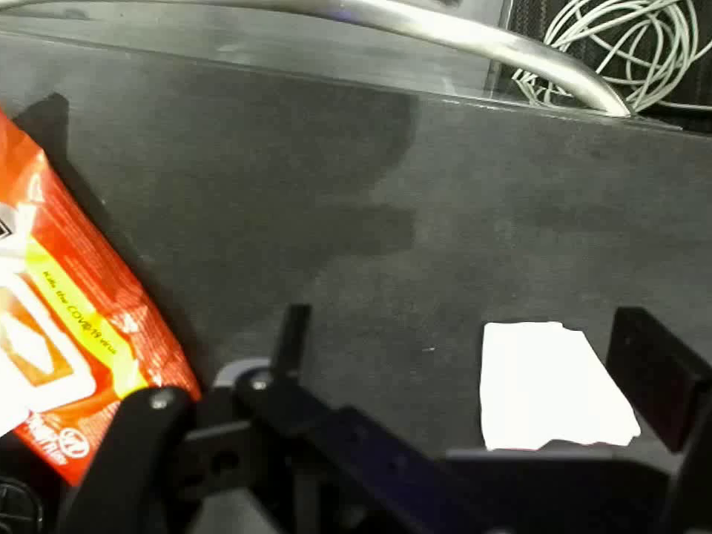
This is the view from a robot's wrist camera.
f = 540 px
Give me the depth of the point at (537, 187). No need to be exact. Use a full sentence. From where the picture was taken, the point at (537, 187) is about 37 centimeters away.
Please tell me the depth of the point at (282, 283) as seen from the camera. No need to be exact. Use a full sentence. The depth of the point at (282, 283) is 40 centimeters.
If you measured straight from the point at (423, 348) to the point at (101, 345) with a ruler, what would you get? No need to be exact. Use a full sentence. A straight line from the point at (423, 348) to the point at (101, 345) would be 23 centimeters long.
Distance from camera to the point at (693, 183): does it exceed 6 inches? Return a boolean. True
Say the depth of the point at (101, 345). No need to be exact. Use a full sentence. The point at (101, 345) has a depth from the camera of 37 centimeters.
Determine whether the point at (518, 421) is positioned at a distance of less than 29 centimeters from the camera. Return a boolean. False
